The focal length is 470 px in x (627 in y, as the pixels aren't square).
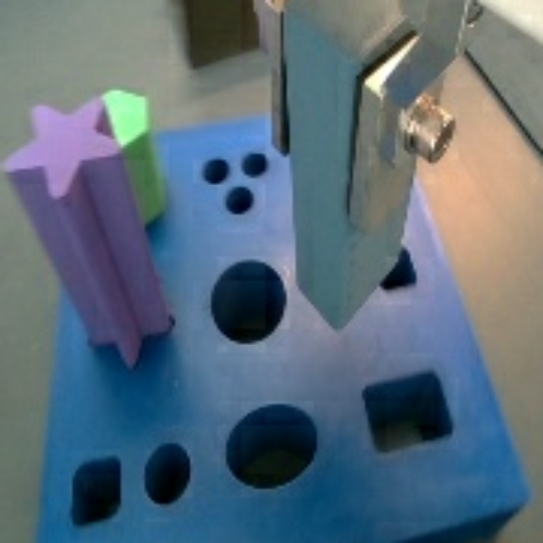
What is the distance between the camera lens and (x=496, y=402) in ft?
0.79

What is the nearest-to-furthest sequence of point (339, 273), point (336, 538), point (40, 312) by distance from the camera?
point (339, 273) < point (336, 538) < point (40, 312)

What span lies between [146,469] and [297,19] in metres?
0.18

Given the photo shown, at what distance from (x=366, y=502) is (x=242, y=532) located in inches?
2.32

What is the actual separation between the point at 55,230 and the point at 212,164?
139 mm

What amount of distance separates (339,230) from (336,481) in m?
0.11

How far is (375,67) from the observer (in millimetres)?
117

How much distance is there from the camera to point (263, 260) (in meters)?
0.29

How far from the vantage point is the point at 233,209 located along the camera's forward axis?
0.32m

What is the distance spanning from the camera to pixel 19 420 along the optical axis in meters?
0.30

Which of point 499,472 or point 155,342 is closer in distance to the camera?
point 499,472

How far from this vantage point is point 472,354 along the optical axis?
25.5 centimetres

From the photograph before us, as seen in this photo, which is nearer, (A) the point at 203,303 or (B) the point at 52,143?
(B) the point at 52,143

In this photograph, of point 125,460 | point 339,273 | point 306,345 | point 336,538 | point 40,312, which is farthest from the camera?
point 40,312

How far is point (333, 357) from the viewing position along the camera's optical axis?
25.8 centimetres

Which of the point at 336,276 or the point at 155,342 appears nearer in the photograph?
the point at 336,276

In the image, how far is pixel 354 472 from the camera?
230 mm

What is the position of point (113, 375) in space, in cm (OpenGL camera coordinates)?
(-8.4, -4.2, -25.9)

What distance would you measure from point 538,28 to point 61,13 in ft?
1.75

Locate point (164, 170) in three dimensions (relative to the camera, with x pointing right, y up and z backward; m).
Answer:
(-0.072, 0.052, -0.325)

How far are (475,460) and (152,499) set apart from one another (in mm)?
160

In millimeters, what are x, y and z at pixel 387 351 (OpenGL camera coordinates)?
(64, -33, -258)

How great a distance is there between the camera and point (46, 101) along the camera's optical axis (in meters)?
0.44
